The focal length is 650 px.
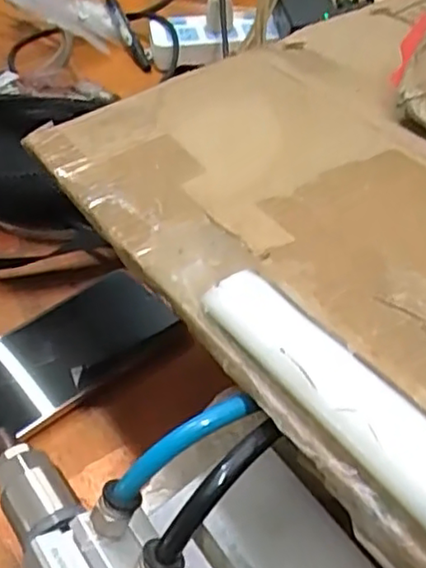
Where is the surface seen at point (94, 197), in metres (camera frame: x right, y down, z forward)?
(-0.060, -0.043, 0.328)

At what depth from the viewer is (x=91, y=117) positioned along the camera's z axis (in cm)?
38.3

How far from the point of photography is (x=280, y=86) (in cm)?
38.9

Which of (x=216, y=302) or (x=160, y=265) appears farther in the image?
(x=160, y=265)

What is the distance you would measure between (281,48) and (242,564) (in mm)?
317

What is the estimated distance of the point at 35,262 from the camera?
0.474 m

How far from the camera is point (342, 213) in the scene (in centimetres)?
30.1

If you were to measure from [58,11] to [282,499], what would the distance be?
616mm

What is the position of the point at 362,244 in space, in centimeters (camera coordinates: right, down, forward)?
(6.4, -1.6, 28.5)

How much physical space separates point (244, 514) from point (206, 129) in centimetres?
20.2

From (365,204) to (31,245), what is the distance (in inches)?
11.44

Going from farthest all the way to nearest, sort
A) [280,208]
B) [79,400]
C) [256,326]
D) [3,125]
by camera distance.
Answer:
1. [3,125]
2. [79,400]
3. [280,208]
4. [256,326]

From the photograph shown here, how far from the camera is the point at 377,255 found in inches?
10.92

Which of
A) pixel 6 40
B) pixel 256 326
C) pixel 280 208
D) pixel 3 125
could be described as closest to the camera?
pixel 256 326

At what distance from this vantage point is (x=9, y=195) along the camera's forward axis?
50.7 centimetres

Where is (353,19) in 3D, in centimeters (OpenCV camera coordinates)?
(9.3, -17.7, 45.6)

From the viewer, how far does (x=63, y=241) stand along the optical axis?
19.55 inches

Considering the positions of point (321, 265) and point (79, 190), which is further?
point (79, 190)

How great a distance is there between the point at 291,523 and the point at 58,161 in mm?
219

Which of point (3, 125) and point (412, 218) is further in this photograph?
point (3, 125)

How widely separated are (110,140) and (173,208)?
0.254 ft

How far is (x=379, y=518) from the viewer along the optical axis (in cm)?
19.4

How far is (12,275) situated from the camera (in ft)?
1.566
